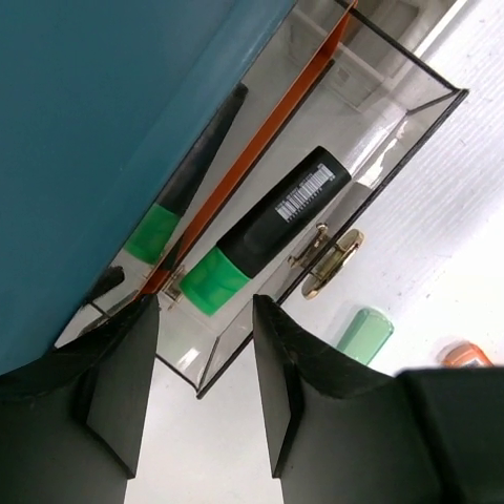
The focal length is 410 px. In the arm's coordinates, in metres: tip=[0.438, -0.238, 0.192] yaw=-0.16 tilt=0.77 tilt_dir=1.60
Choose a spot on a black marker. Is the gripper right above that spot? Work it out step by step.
Black marker: at (307, 189)
Spot straight below the gripper: (229, 271)
Gap right in the picture: about 0.039 m
Gap up in the picture: about 0.042 m
Picture right, in the arm's axes = (cos(yaw), sin(yaw)) = (cos(-0.16), sin(-0.16)) = (0.987, -0.159)
Picture up, in the arm's axes = (-sin(yaw), cos(yaw)) = (0.159, 0.987)
Move = gap right * picture right + gap up * picture up = 0.039 * (0.987, -0.159) + 0.042 * (0.159, 0.987) = (0.045, 0.035) m
New position = tip + move = (0.438, -0.238) + (0.045, 0.035) = (0.483, -0.203) m
Distance to move = sqrt(0.045^2 + 0.035^2) = 0.057 m
Lined up (within 0.02 m)? 0.057 >= 0.02, so no
